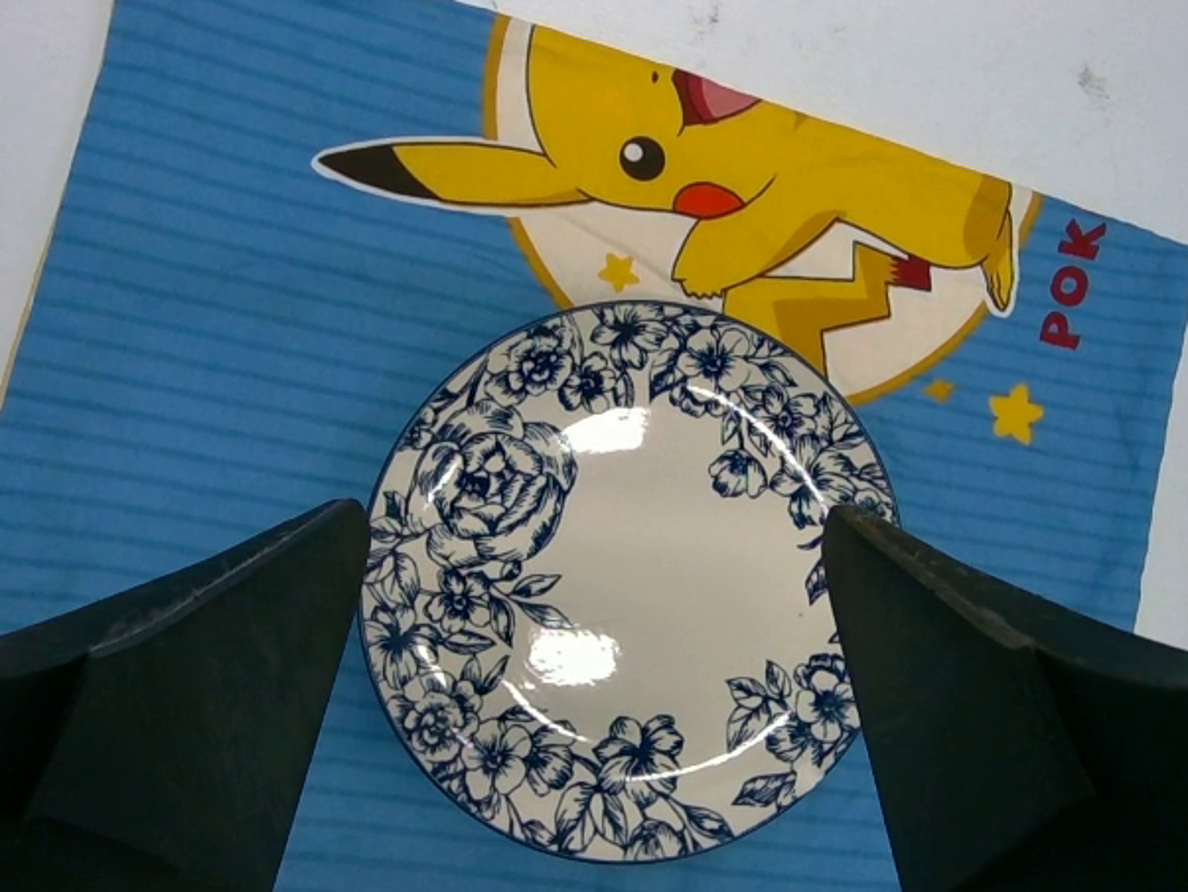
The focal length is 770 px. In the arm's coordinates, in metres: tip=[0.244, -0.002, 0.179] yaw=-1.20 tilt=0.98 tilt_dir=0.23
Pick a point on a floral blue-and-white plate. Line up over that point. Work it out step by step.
Floral blue-and-white plate: pixel (606, 666)
Where the gripper would land: (527, 506)
Error right in the picture ≈ 0.032 m
Error up in the picture ≈ -0.063 m
Picture right, in the arm's axes = (cos(yaw), sin(yaw)) = (cos(-1.20), sin(-1.20)) = (0.362, -0.932)
Picture up, in the arm's axes = (-sin(yaw), cos(yaw)) = (0.932, 0.362)
Move = error right · picture right + error up · picture up = 0.032 · (0.362, -0.932) + (-0.063) · (0.932, 0.362) = (-0.047, -0.053) m
Goal = tip + move = (0.244, -0.002) + (-0.047, -0.053) = (0.197, -0.055) m
Length of the move = √((-0.047)² + (-0.053)²) = 0.071 m
Lined up before the move (within 0.02 m)? 0.071 ≥ 0.02, so no
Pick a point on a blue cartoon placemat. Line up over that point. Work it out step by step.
Blue cartoon placemat: pixel (340, 176)
Where the gripper would land: (527, 506)
Error right in the picture ≈ -0.075 m
Error up in the picture ≈ 0.128 m
Picture right, in the arm's axes = (cos(yaw), sin(yaw)) = (cos(-1.20), sin(-1.20)) = (0.362, -0.932)
Picture up, in the arm's axes = (-sin(yaw), cos(yaw)) = (0.932, 0.362)
Move = error right · picture right + error up · picture up = -0.075 · (0.362, -0.932) + 0.128 · (0.932, 0.362) = (0.092, 0.116) m
Goal = tip + move = (0.244, -0.002) + (0.092, 0.116) = (0.336, 0.114) m
Length of the move = √(0.092² + 0.116²) = 0.148 m
Lined up before the move (within 0.02 m)? 0.148 ≥ 0.02, so no
